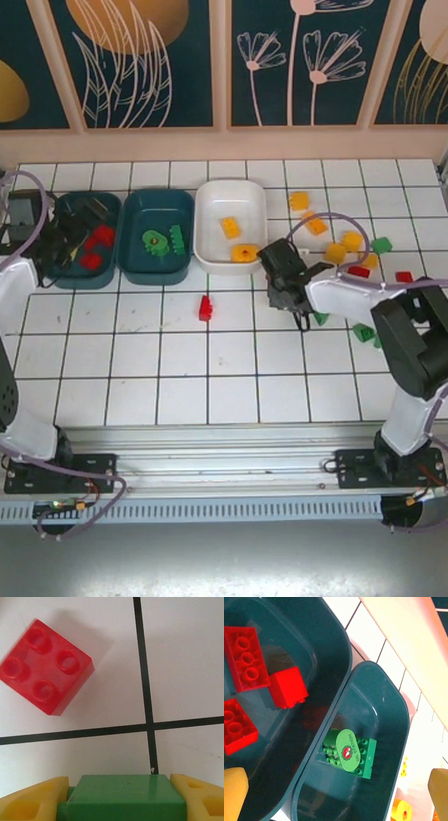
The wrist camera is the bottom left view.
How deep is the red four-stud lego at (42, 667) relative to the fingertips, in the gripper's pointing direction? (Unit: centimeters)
Around 2.4 centimeters to go.
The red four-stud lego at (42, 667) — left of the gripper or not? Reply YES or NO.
YES
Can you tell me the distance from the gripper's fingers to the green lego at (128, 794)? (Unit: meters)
My estimate: 0.018 meters.
